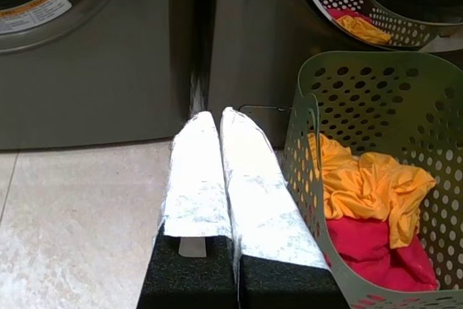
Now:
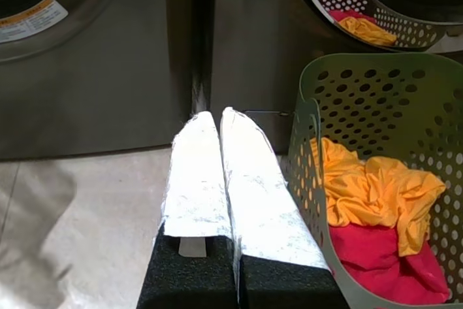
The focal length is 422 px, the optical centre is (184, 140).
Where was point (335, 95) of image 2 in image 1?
[331, 91]
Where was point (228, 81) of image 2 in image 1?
[226, 76]
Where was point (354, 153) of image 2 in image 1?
[347, 149]
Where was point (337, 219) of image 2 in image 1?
[331, 212]
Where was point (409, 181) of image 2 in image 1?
[401, 176]
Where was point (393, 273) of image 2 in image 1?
[384, 264]
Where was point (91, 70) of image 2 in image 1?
[92, 63]
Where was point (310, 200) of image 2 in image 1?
[306, 193]
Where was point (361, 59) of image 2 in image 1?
[357, 56]
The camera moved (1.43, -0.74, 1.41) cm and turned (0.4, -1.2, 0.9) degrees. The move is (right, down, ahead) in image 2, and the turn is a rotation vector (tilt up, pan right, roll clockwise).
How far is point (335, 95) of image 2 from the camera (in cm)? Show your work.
Same point in image 1: (331, 91)
Lens distortion: small
Without the rotation = (331, 91) rotated by (-0.4, 1.2, -0.9) degrees = (340, 91)
Parallax in x = 340 − 335 = 5 px, too small to triangulate
Depth by eye ≈ 71.3 cm
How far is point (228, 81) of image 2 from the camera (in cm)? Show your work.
Same point in image 1: (226, 76)
Lens distortion: small
Without the rotation = (226, 76) rotated by (-0.4, 1.2, -0.9) degrees = (234, 78)
Parallax in x = 234 − 228 = 6 px, too small to triangulate
Depth by eye ≈ 76.1 cm
